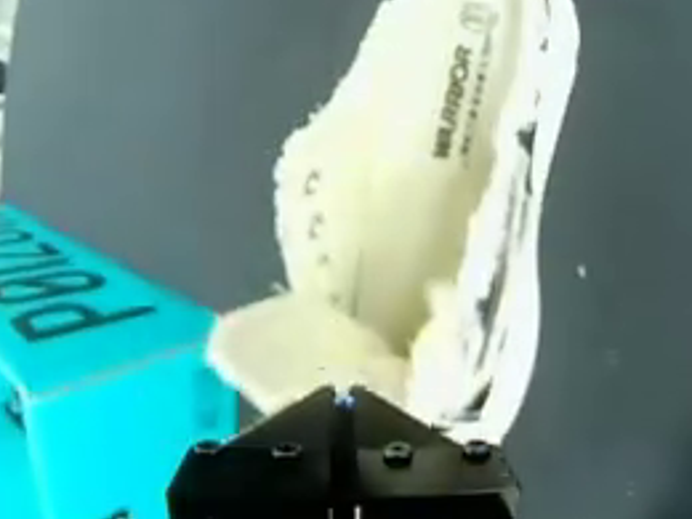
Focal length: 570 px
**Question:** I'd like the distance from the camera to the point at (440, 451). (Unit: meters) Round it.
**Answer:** about 0.09 m

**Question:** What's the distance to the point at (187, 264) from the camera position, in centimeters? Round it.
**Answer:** about 39 cm

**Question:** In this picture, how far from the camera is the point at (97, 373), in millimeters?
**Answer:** about 283 mm

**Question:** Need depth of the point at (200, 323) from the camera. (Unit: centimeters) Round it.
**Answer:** about 37 cm

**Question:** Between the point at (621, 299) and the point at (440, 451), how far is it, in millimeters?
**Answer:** about 177 mm

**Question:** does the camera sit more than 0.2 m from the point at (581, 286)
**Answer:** yes

